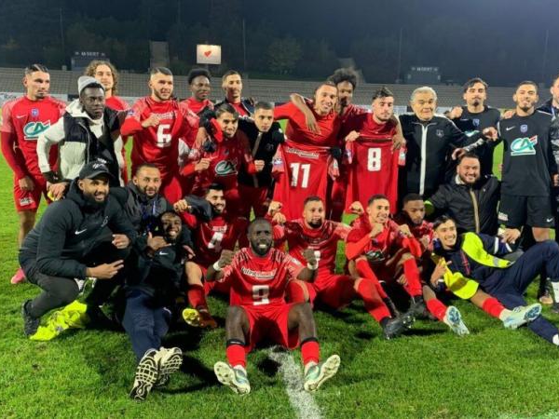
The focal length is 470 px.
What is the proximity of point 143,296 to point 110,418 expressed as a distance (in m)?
1.13

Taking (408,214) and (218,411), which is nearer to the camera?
(218,411)

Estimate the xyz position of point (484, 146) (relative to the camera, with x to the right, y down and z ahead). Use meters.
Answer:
(2.28, -0.70, 5.31)

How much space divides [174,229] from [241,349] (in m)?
1.47

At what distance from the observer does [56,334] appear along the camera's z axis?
3.83 meters

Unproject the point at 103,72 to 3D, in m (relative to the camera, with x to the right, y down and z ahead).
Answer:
(-2.06, -1.61, 5.52)

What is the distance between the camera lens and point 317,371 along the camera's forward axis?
306 centimetres

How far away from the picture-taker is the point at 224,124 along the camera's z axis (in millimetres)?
4831

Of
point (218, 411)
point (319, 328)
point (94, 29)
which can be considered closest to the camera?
point (218, 411)

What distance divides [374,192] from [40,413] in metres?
3.83

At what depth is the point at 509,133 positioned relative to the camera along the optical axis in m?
5.09

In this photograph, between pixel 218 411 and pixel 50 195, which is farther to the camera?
pixel 50 195

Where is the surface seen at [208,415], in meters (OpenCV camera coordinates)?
(-0.43, 1.24, 2.85)

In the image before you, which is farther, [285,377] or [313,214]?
[313,214]

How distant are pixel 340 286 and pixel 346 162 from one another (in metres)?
1.59

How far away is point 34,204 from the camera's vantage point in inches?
207

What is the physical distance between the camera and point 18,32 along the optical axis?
63.9m

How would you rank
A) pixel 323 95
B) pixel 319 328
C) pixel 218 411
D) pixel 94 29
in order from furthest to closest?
pixel 94 29 > pixel 323 95 > pixel 319 328 > pixel 218 411

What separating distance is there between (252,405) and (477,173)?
3.40m

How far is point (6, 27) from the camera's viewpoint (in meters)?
64.4

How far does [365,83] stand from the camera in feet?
201

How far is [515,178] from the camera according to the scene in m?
5.02

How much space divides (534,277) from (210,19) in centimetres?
7223
